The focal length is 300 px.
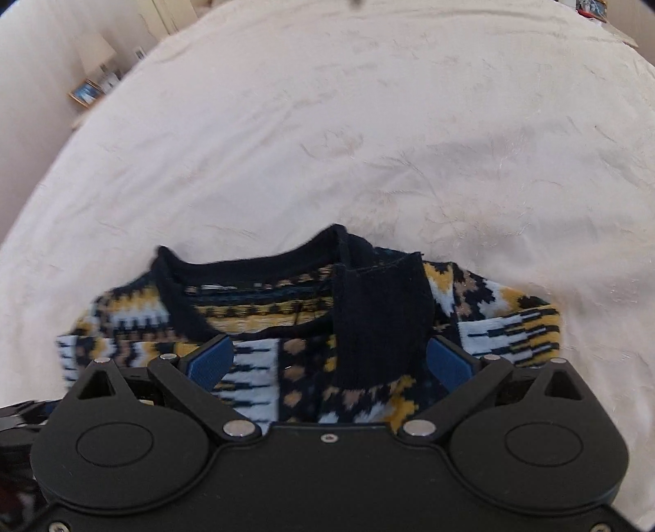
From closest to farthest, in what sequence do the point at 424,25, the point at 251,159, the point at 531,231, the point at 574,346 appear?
the point at 574,346 < the point at 531,231 < the point at 251,159 < the point at 424,25

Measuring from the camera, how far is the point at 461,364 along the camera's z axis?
0.315ft

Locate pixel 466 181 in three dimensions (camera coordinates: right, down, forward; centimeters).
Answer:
(11.1, -7.1, 22.9)

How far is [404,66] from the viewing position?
0.36 m

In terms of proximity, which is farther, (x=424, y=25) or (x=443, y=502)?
(x=424, y=25)

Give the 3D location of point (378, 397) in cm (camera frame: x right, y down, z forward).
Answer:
(2.6, 7.2, 15.8)

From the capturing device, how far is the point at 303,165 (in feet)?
0.91

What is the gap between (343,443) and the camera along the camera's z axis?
0.05 m

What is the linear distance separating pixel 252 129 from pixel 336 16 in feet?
1.67

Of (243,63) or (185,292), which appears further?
(243,63)

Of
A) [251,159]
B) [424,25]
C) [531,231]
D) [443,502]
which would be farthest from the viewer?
[424,25]

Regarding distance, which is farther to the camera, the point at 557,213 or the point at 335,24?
the point at 335,24

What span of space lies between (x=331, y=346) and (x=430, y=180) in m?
0.15

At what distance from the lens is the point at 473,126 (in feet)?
0.87

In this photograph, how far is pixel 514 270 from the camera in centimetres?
18.1

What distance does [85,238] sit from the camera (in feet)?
1.02

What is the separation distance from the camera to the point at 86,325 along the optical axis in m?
0.23

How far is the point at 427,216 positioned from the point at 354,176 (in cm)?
7.5

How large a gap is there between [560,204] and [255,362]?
264mm

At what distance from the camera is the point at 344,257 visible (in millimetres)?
204

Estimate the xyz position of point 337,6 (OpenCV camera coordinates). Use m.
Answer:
(0.015, -0.715, 0.606)

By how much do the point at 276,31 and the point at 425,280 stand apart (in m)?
0.74

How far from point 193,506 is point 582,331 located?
0.22 m
